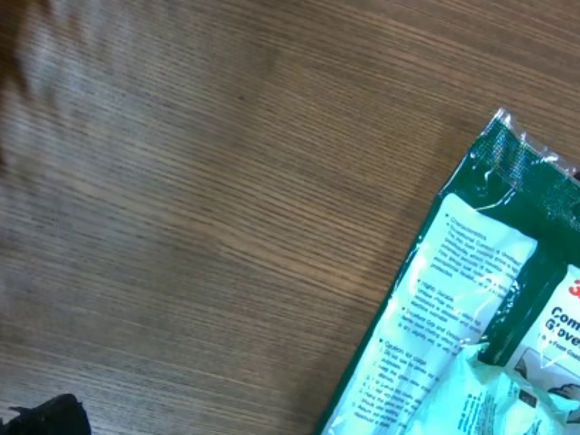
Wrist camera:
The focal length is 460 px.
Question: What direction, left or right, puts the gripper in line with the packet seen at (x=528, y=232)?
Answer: right

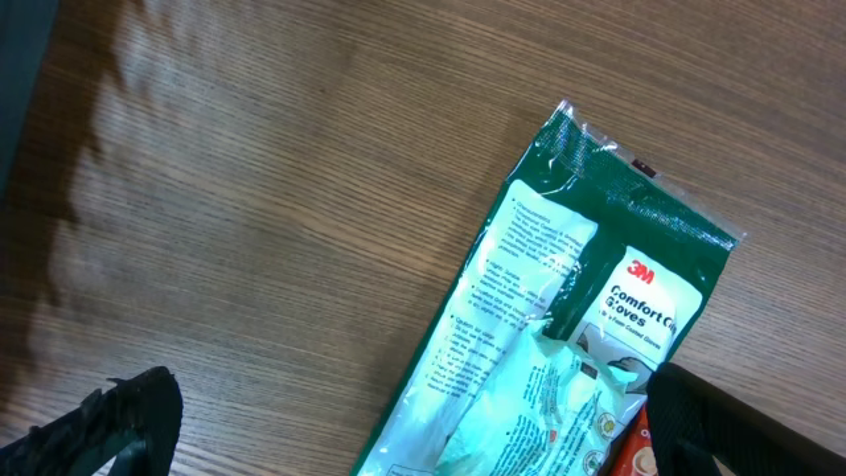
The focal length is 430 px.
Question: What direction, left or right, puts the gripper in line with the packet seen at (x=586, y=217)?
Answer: right

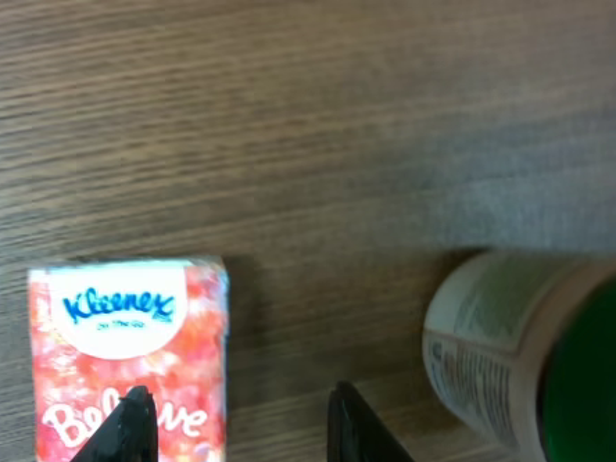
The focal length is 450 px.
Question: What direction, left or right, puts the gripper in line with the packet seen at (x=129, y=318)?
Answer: left

